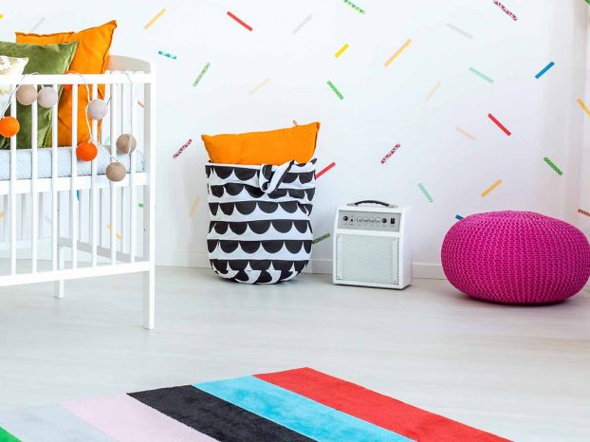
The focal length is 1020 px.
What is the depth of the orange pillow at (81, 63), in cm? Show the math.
Edges: (65, 32), (65, 146)
True size ≈ 32.8 cm
Apparent size = 146 - 32 = 114 px
Depth = focal length × true size / apparent size = 1020 × 32.8 / 114 = 293.5 cm
